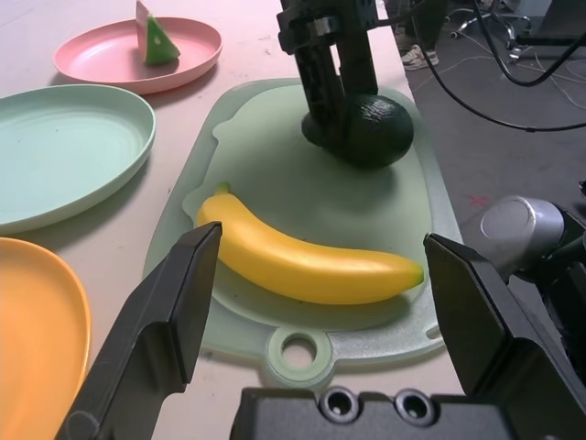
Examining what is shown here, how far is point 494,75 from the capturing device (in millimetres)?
1993

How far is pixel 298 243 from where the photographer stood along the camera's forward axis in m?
0.210

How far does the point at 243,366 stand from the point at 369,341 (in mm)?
69

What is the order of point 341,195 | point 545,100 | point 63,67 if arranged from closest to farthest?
point 341,195, point 63,67, point 545,100

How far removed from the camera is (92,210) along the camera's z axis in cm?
27.2

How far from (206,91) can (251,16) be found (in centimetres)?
23.5

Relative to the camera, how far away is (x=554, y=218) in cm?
41.3

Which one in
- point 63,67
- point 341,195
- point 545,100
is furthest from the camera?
point 545,100

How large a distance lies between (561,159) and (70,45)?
1734 millimetres

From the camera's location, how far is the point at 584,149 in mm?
1519

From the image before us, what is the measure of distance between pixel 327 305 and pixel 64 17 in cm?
62.0

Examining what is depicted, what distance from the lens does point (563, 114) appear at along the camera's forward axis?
1697 mm

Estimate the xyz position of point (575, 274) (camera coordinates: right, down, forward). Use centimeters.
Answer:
(27.8, 5.1, 35.3)

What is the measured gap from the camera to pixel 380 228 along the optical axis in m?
0.253

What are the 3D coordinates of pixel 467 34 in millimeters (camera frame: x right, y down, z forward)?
(1131, -1214, 2319)

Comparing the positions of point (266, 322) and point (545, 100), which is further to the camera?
point (545, 100)

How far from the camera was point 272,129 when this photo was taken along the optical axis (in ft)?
1.121

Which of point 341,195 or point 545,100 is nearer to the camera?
point 341,195

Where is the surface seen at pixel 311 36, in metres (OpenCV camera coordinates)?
(0.012, -0.118, 0.229)

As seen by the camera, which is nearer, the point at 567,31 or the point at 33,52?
the point at 33,52

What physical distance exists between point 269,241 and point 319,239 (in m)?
0.050

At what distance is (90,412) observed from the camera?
0.199 feet

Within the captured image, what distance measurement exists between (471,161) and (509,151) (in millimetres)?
190
